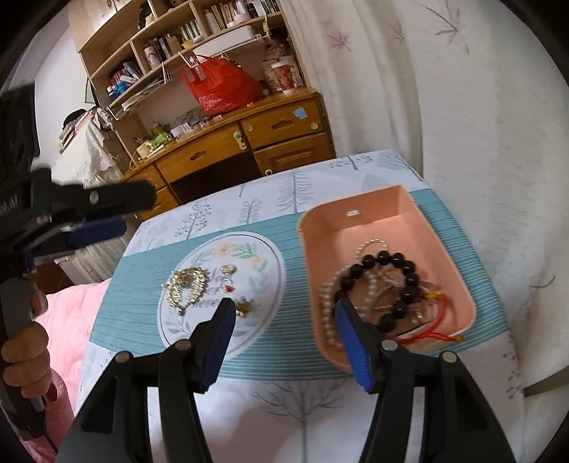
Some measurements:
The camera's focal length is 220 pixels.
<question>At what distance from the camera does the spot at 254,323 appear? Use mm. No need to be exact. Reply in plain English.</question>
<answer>Maybe 222 millimeters.</answer>
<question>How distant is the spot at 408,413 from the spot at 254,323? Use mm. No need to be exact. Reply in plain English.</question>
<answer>Close to 198 millimeters.</answer>
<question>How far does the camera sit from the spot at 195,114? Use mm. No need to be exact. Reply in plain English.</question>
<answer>Estimated at 1189 millimeters.</answer>
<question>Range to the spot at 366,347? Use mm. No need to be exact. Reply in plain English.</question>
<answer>Around 72 millimeters.</answer>
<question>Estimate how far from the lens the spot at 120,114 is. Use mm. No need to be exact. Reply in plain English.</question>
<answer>About 818 millimeters.</answer>
